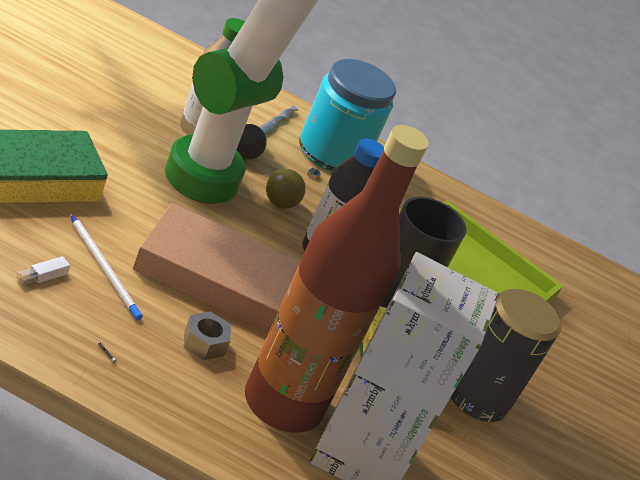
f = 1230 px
At what distance from the camera does the jar at (346, 112) appear? Use millimeters. Leave out the unit.
Answer: 1362
Range to pixel (384, 250)? Use millimeters. Leave out the unit.
Answer: 971
Has the can at (507, 355) got more than 2500 mm of space between it and the camera? (yes/no)
Answer: No.
Length of the straight line joining the ball at (285, 188) and the jar at (346, 112)? Use millimeters. Leave out the unit.
Answer: 125
need distance the can at (507, 355) to the nut at (210, 329)
Use millimeters. Leave out the unit.
Answer: 273
